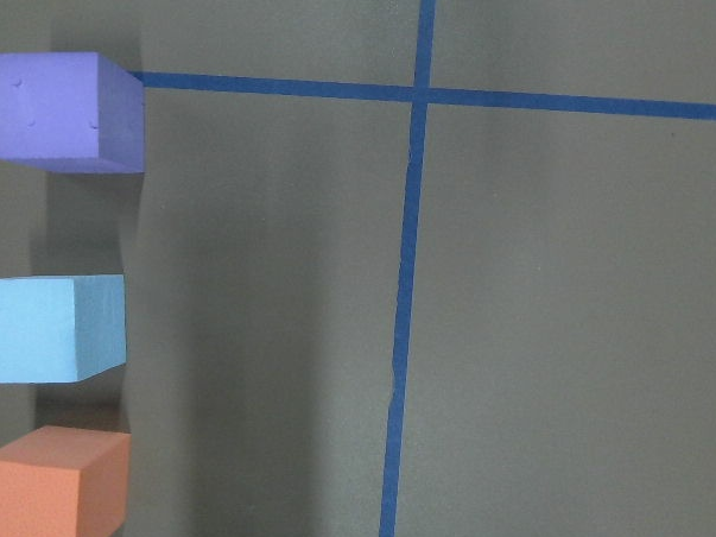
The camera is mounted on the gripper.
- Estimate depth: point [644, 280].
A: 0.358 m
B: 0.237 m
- A
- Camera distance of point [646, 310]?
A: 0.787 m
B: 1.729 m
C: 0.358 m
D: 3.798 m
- C
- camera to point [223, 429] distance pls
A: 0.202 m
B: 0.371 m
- B
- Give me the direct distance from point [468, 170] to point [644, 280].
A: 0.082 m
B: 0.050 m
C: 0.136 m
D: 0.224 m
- C
